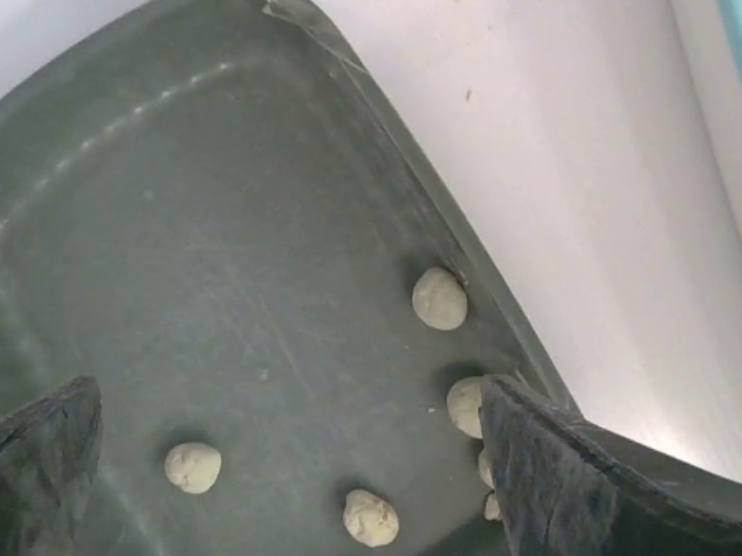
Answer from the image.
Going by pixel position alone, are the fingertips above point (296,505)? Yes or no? Yes.
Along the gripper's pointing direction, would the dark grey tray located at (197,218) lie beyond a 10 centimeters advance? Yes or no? Yes.
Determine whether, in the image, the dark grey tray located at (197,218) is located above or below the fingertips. Above.
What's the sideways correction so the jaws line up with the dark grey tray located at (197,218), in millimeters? 53 left
